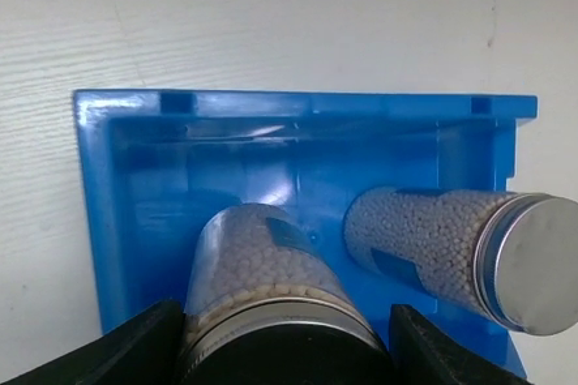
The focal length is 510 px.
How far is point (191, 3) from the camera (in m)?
0.29
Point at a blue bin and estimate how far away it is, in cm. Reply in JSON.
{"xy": [170, 157], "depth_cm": 29.6}
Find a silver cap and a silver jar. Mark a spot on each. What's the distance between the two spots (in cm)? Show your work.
Silver cap: at (540, 257), depth ~ 20.3 cm
Silver jar: at (514, 257), depth ~ 19.9 cm
Difference in the image plane ~ 1.2 cm
Depth difference = 20.3 - 19.9 = 0.4 cm
Total distance = sqrt(difference in the image plane**2 + depth difference**2) = sqrt(1.2**2 + 0.4**2) = 1.3 cm
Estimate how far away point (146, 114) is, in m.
0.19
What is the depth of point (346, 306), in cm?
12.9
